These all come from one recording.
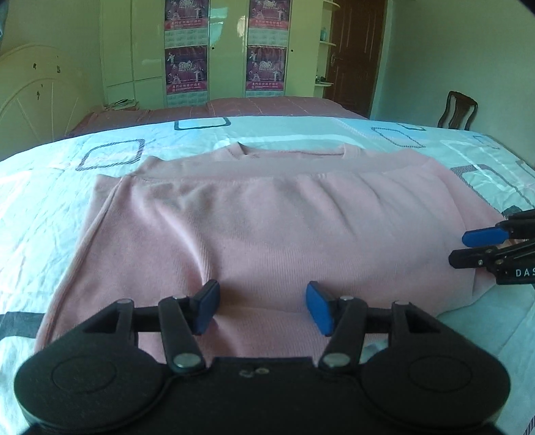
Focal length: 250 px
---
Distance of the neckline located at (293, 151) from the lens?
34.5 centimeters.
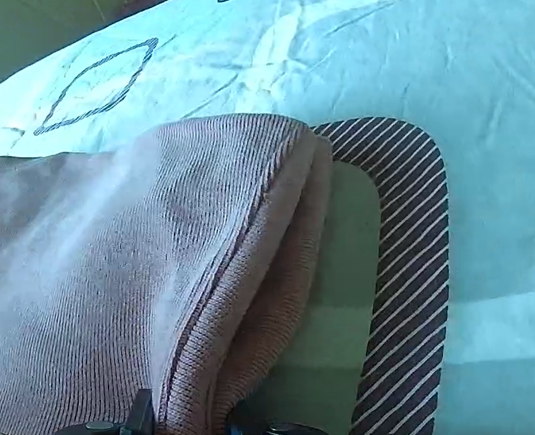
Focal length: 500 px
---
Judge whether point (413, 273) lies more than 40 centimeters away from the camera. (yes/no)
No.
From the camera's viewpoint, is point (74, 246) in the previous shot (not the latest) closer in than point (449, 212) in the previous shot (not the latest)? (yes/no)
Yes.
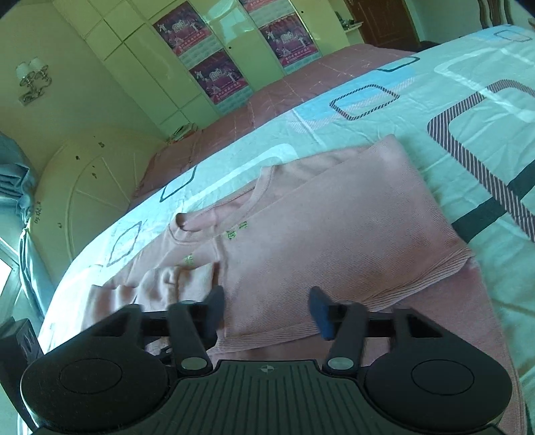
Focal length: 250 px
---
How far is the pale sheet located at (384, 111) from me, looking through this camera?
31.5 centimeters.
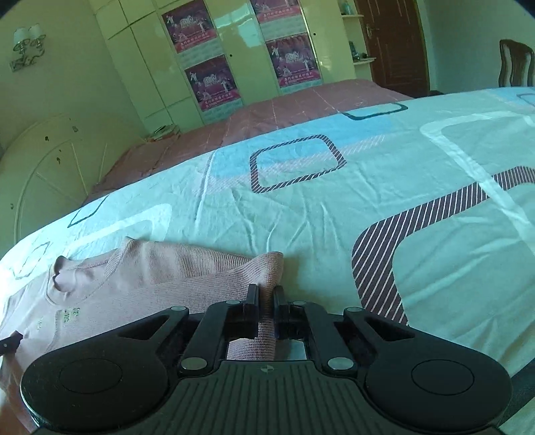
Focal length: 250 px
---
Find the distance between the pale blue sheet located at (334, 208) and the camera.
20.5 centimeters.
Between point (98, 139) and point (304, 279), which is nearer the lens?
Point (304, 279).
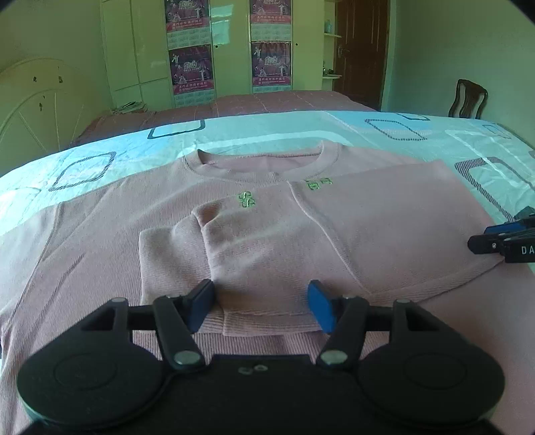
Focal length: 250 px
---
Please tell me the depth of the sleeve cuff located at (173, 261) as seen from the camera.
17.7 centimeters.
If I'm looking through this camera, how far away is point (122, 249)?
18.8 centimeters.
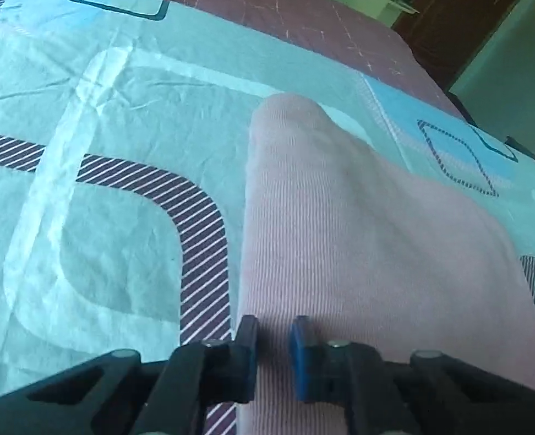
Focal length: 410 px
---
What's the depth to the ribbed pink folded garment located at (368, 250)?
20.3 centimeters.
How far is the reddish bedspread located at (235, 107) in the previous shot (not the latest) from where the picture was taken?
136.1 centimeters.
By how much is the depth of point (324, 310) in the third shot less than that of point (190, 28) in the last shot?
26.9 centimeters.
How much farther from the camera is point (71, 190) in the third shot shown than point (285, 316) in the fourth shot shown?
92.5 centimeters.
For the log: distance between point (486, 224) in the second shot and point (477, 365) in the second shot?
5.9 centimeters.
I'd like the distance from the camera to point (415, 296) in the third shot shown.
15.8 centimeters.
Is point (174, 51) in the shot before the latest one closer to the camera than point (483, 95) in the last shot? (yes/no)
Yes.
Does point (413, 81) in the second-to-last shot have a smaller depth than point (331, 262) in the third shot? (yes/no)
No.
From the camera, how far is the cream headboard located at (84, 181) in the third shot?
113.0 centimeters.
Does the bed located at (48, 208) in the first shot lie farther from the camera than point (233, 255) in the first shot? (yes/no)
Yes.
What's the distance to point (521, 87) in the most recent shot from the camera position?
258.9 centimeters.
